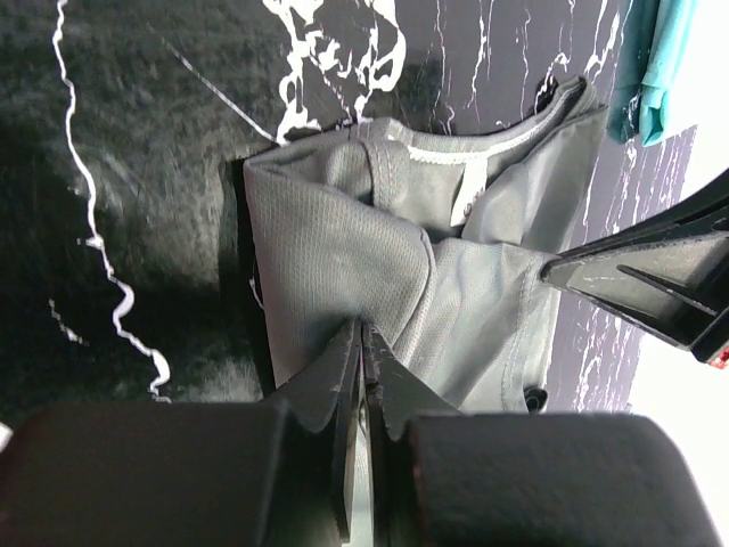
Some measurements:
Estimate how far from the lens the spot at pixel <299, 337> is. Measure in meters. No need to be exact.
The depth is 0.14 meters.
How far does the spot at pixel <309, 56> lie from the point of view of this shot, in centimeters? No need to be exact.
Around 13 centimeters.
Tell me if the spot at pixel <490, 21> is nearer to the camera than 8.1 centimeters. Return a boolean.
False
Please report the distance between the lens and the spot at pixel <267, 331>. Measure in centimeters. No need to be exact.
Maybe 14 centimeters.
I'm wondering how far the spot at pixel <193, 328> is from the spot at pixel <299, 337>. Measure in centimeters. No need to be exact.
Approximately 3 centimeters.
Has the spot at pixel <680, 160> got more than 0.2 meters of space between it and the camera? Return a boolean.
True
